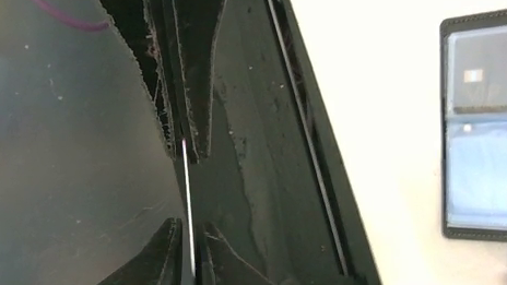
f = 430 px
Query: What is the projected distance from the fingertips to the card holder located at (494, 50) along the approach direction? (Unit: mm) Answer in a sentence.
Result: The fingertips would draw even with the card holder located at (494, 50) after a forward move of 170 mm.
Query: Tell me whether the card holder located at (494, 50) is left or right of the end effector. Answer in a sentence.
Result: Relative to my fingers, the card holder located at (494, 50) is on my right.
